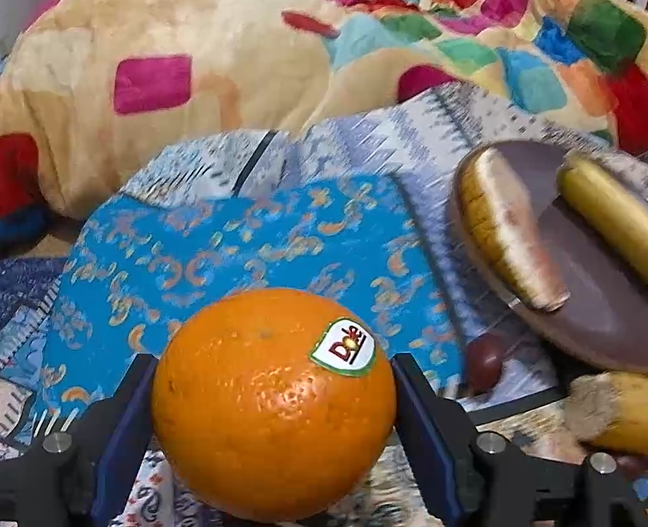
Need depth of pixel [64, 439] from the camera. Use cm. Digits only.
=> 6.6
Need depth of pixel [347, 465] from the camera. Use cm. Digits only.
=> 8.7
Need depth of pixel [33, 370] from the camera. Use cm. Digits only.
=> 27.9
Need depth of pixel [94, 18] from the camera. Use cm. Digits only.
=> 42.1
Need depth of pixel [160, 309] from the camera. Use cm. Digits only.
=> 18.9
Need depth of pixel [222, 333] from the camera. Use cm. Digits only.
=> 9.5
